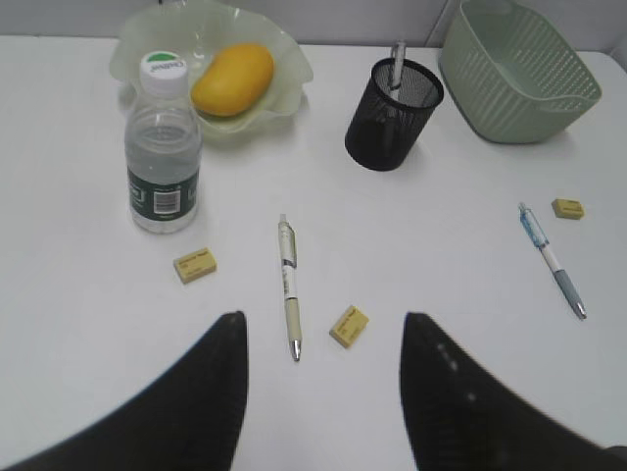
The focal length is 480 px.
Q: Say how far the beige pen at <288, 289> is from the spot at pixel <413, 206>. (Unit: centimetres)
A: 19.0
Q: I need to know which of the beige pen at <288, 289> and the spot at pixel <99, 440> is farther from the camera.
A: beige pen at <288, 289>
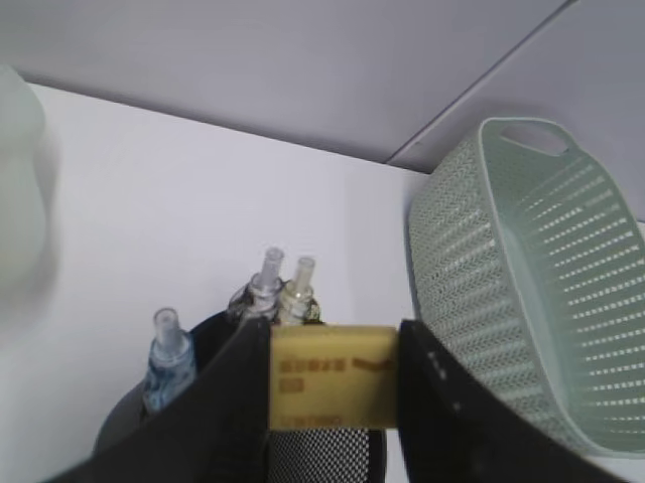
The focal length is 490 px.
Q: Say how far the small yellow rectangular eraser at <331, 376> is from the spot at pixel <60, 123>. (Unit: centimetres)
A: 23.0
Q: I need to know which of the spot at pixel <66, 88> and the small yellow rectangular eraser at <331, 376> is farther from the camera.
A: spot at pixel <66, 88>
